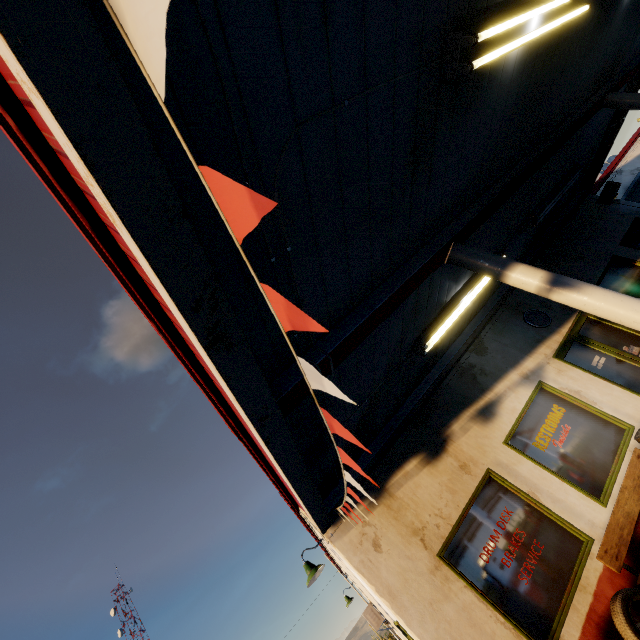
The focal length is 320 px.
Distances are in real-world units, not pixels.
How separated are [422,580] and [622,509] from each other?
3.23m

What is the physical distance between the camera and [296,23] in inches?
64.6

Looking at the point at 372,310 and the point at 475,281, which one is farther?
the point at 475,281

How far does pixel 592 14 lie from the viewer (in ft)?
15.2

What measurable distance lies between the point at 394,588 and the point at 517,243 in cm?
744

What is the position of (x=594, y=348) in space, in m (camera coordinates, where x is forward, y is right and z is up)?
(7.07, 6.07, -0.63)

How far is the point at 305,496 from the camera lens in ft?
12.7

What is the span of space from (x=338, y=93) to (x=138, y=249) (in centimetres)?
160

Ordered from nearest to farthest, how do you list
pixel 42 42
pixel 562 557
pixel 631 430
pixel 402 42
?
1. pixel 42 42
2. pixel 402 42
3. pixel 562 557
4. pixel 631 430

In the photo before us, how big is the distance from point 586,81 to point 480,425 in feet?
21.9

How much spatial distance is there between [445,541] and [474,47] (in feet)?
20.4

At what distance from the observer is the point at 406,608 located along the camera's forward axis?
179 inches

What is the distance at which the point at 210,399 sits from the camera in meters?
2.90

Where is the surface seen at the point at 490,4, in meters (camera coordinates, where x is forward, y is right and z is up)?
(2.76, 1.47, 2.72)

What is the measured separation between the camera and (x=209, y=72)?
57.3 inches

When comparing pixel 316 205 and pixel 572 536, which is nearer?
pixel 316 205

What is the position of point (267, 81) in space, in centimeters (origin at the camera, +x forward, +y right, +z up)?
(166, -27, 124)

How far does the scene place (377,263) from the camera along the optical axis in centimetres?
329

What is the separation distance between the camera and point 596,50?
217 inches

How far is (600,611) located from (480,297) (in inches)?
211

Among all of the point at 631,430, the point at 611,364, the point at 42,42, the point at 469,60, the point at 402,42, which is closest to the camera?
the point at 42,42

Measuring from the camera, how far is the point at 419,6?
219 centimetres

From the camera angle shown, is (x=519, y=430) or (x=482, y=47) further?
(x=519, y=430)
